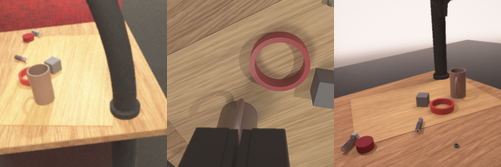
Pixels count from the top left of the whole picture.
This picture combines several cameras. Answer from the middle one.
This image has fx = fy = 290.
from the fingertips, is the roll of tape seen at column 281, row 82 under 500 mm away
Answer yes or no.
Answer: Yes
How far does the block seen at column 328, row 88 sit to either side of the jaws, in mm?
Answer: Roughly 85 mm to the right.
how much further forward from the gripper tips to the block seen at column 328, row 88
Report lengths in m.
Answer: That'd be 0.295 m.
